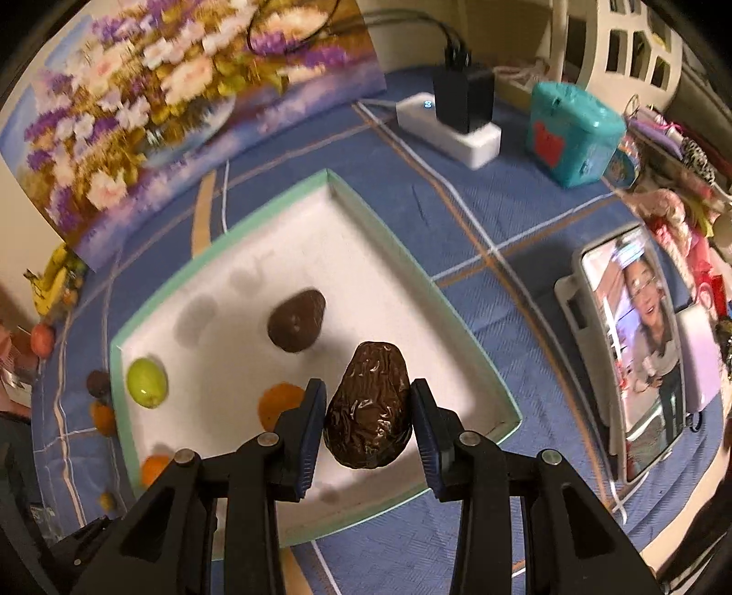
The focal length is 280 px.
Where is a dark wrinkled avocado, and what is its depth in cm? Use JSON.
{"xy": [296, 321], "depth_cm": 16.2}
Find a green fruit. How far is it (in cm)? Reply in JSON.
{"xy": [146, 376], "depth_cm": 17.3}
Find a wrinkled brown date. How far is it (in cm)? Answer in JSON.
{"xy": [367, 428], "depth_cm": 9.5}
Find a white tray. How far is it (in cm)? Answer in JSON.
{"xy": [319, 236], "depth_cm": 21.7}
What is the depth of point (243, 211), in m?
0.247
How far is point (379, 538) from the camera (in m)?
0.130
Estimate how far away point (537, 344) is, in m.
0.153
